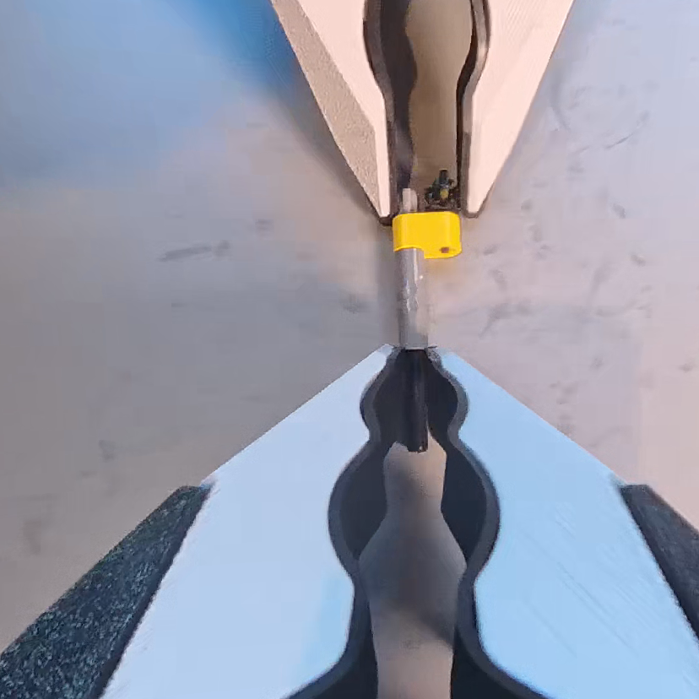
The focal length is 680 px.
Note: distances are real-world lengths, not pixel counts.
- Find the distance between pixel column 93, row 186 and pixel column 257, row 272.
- Roughly 0.044 m
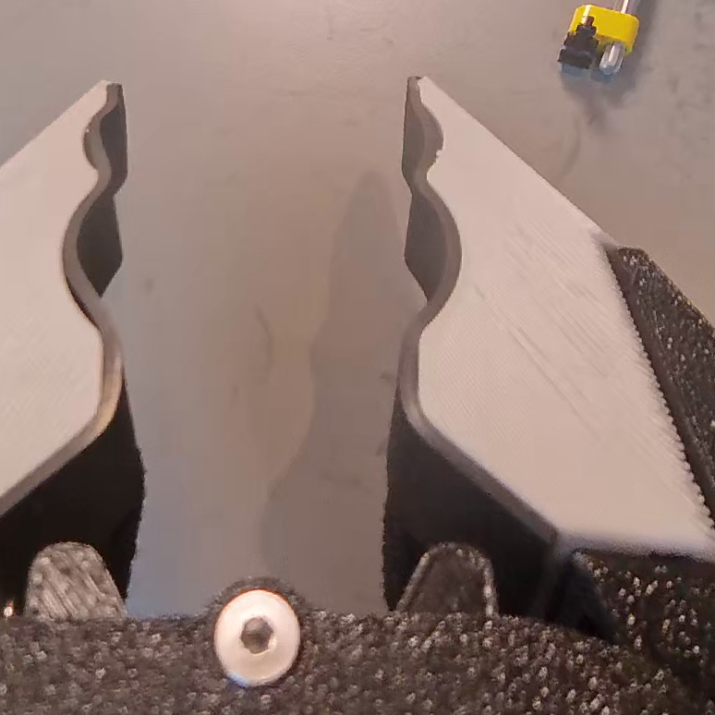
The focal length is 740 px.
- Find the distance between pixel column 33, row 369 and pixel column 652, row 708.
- Roughly 0.059 m
